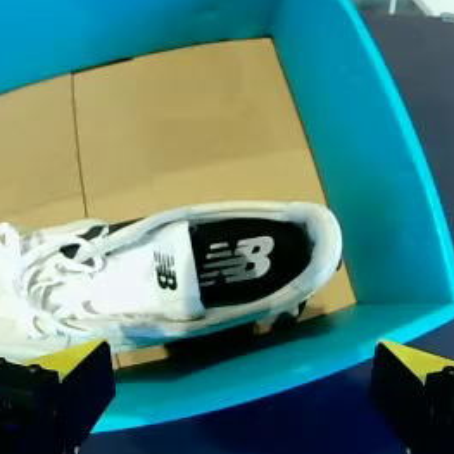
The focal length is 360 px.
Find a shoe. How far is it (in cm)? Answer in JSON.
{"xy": [190, 271], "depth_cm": 18.7}
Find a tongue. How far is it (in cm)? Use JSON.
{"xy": [147, 280], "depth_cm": 19.0}
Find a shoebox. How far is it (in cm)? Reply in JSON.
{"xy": [290, 109], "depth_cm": 34.0}
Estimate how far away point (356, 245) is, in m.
0.287
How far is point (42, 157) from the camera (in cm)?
29.7
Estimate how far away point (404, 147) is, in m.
0.199
